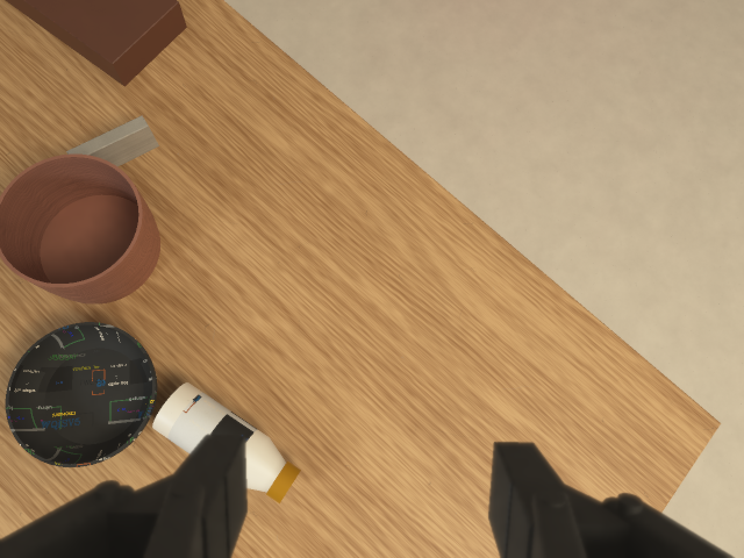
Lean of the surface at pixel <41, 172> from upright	1 degree
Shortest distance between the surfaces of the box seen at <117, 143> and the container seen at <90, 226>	0.5 inches
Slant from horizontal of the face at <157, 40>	90 degrees
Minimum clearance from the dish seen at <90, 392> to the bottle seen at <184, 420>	0.2 inches
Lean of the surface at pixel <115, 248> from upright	90 degrees
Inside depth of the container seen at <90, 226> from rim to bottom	2.6 inches
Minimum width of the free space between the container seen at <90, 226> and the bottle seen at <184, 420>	3.8 inches
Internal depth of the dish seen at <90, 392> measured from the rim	1.1 inches
